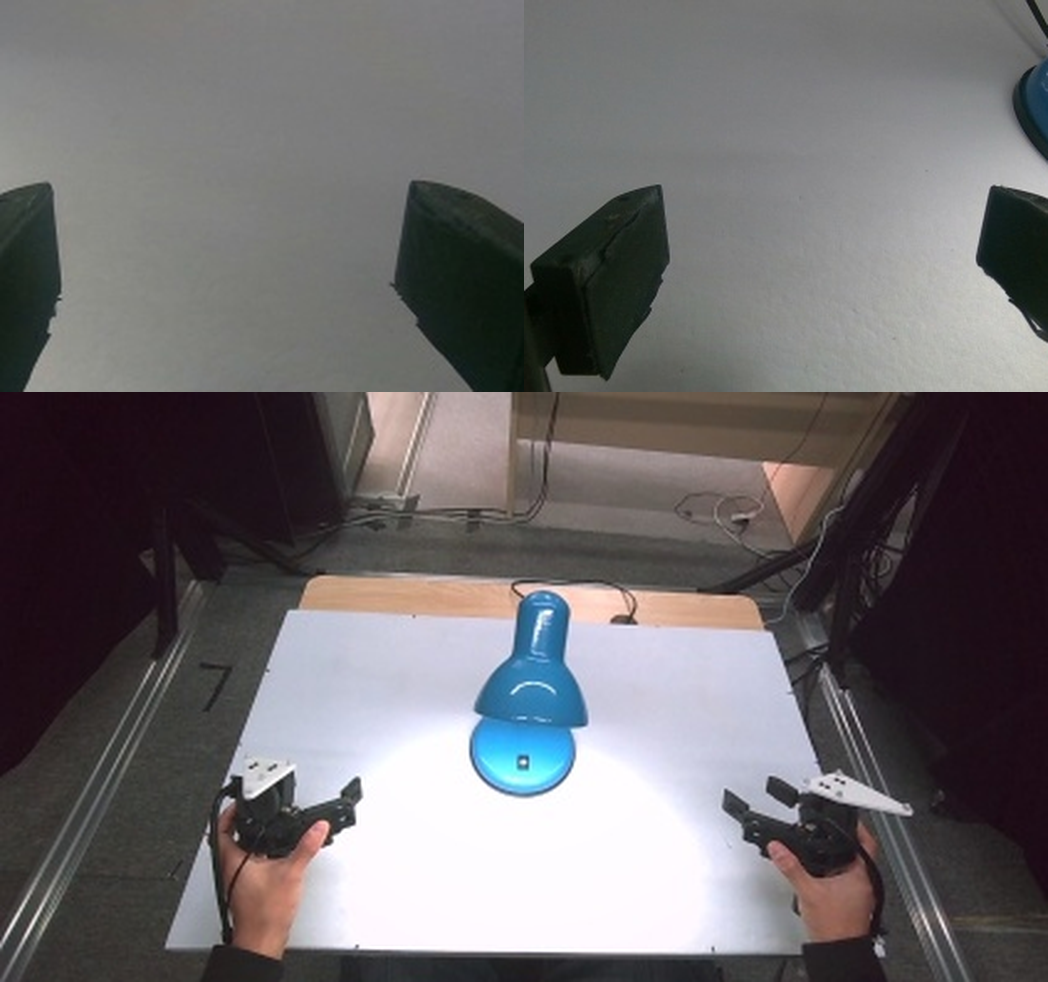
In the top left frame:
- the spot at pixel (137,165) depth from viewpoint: 0.211 meters
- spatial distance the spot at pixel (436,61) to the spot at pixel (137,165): 0.143 meters
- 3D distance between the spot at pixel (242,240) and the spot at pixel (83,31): 0.163 meters
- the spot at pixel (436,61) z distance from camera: 0.247 meters
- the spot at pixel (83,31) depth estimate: 0.272 meters
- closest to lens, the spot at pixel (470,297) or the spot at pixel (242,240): The spot at pixel (470,297)
